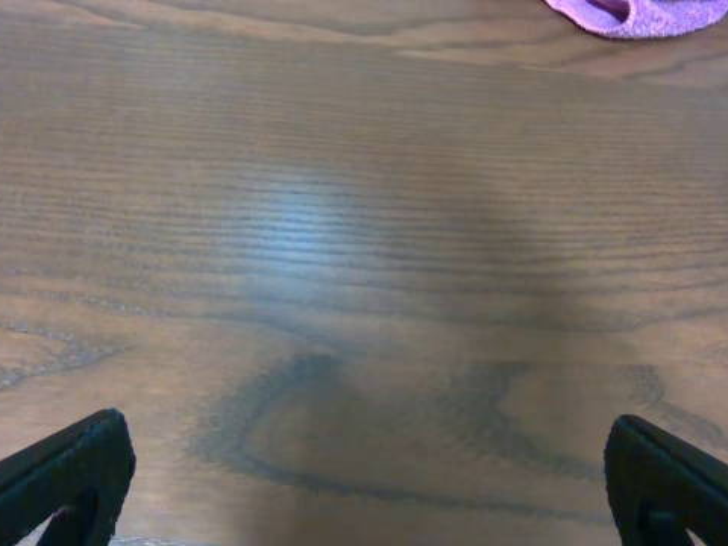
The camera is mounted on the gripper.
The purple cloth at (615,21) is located 12.5 in from the end effector's fingertips.
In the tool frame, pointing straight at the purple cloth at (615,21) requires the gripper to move up.
